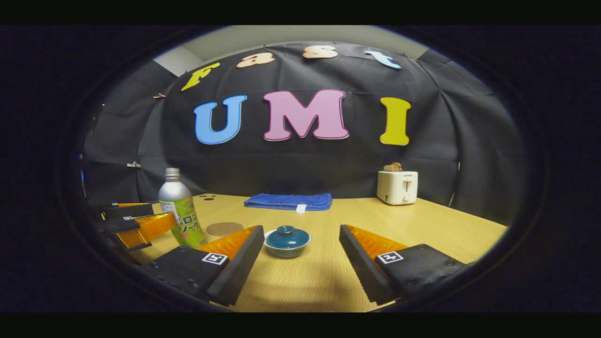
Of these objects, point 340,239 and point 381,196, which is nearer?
point 340,239

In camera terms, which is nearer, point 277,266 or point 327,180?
point 277,266

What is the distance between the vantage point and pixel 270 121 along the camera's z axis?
0.570 meters

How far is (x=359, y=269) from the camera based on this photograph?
76 mm

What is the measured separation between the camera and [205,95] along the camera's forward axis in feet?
1.569

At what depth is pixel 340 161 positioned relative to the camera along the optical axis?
61.6cm

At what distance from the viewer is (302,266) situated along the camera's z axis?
0.600 feet

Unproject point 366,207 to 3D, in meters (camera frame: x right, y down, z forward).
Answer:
(0.260, 0.120, 0.506)

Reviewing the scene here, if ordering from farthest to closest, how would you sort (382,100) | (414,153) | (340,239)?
1. (414,153)
2. (382,100)
3. (340,239)

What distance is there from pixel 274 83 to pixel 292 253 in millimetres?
726

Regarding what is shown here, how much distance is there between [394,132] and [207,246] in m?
0.767

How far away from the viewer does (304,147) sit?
1.988 feet

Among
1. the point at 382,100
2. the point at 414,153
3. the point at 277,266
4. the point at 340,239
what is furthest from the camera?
the point at 414,153

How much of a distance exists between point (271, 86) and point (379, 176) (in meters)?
0.714

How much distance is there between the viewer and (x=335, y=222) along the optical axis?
38.4 centimetres

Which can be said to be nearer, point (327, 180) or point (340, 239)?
point (340, 239)

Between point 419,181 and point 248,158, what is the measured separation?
0.901 metres

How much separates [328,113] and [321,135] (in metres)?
0.120

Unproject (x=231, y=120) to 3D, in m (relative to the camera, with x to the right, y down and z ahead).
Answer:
(-0.336, -0.328, 0.568)

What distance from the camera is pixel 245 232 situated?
125 mm

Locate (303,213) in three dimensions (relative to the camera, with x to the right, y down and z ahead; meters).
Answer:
(0.009, 0.130, 0.476)

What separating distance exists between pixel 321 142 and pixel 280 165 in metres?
0.219

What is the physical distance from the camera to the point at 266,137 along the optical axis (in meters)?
0.598
